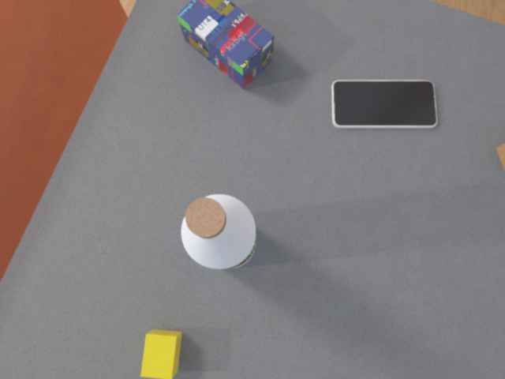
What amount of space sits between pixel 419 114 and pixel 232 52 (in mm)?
299

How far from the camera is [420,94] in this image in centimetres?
63.6

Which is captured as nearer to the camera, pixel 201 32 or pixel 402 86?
pixel 201 32

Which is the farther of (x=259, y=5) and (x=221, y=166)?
(x=259, y=5)

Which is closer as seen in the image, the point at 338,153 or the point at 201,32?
the point at 201,32

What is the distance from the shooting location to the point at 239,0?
67.8 cm

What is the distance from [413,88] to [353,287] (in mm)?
320

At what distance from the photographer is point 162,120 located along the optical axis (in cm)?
63.9

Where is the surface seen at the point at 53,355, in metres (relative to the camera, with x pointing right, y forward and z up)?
(-0.279, 0.575, -0.232)

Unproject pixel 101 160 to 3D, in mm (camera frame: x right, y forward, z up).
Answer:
(-231, 628, 44)

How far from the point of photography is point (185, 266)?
0.60 meters

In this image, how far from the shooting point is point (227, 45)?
23.05 inches

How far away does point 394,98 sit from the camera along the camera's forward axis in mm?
635

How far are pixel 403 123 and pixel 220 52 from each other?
0.29 metres

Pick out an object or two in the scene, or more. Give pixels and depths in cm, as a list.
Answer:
- phone (383,104): 63.3 cm
- box (227,39): 58.7 cm

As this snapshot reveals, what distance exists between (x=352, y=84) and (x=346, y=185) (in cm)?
15.8

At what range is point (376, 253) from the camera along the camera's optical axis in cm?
59.8

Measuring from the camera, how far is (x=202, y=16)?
0.59 meters
